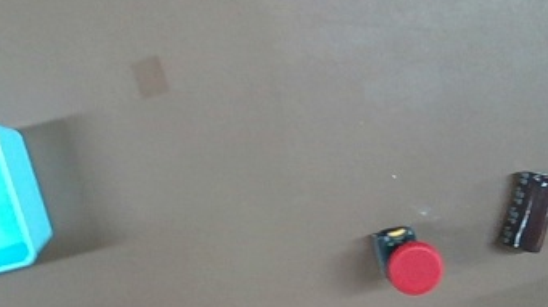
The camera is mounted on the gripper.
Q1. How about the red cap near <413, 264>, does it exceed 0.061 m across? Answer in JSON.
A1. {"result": false}

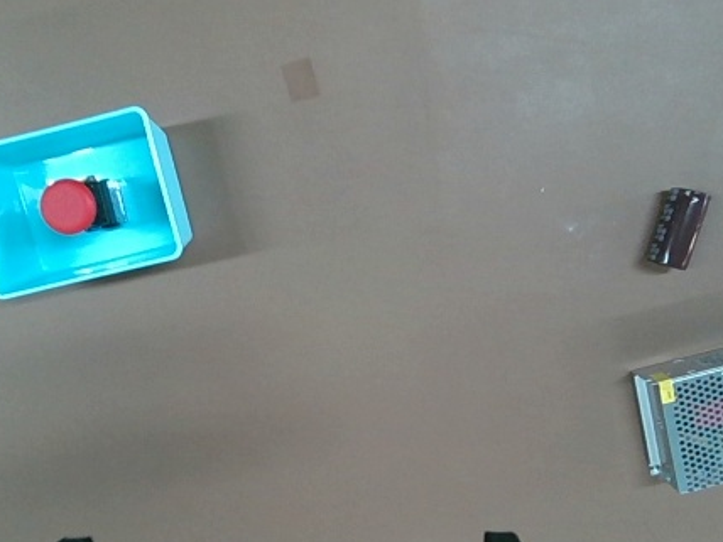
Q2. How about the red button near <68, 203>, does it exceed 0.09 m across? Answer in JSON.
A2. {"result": false}

